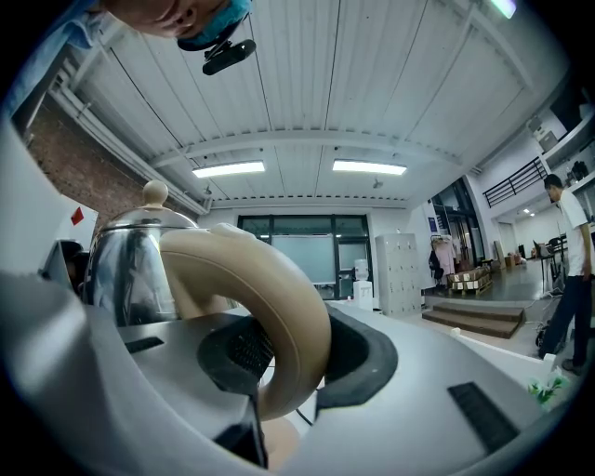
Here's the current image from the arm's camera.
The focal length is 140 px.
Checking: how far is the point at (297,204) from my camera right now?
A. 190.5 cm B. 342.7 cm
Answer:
B
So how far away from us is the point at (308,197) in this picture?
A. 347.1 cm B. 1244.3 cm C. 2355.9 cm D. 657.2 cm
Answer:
A
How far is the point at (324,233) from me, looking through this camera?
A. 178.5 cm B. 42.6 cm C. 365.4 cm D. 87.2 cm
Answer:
C
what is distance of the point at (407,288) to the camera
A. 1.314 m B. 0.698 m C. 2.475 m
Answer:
C
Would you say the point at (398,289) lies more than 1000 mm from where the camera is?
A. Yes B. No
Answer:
A
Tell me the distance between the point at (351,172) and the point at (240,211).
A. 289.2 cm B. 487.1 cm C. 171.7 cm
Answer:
A
